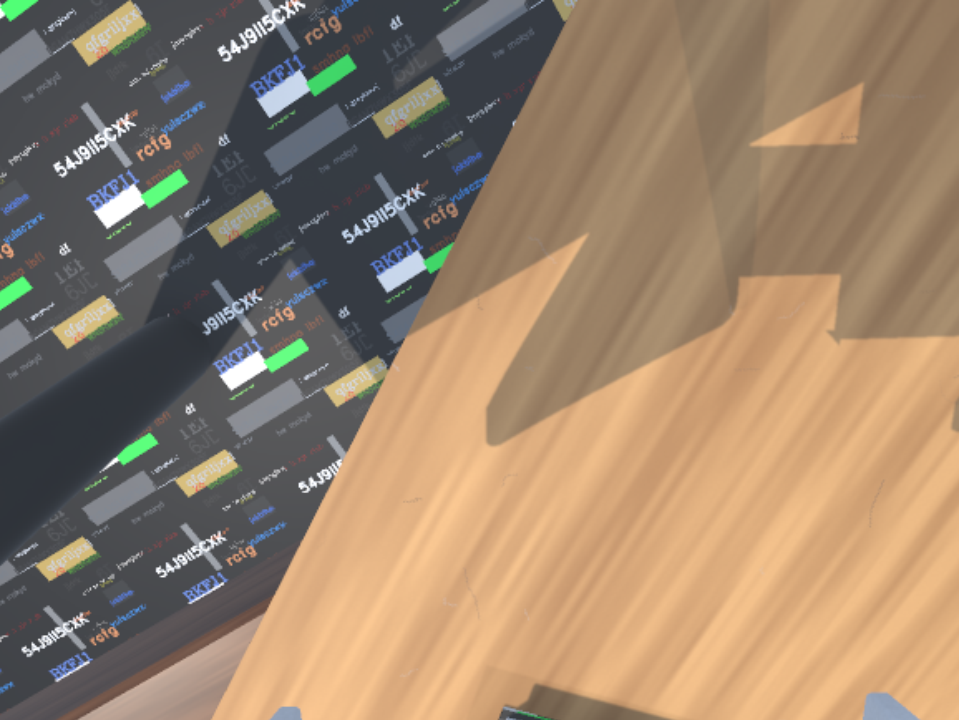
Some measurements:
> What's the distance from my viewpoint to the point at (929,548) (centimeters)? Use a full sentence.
The distance between the lens and the point at (929,548) is 19.7 cm.
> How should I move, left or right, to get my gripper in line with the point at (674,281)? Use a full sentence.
With the gripper as reference, the point at (674,281) sits to the right.
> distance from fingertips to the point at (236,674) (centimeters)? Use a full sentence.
Measured from the fingertips, the point at (236,674) is 9.9 cm away.
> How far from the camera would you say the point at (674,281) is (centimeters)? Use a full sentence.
From the viewpoint of this photo, the point at (674,281) is 17.6 cm away.
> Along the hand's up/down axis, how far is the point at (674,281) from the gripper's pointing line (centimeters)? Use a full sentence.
Measured in the wrist cam image, the point at (674,281)'s vertical distance from the end effector's aim line is 5.8 cm up.
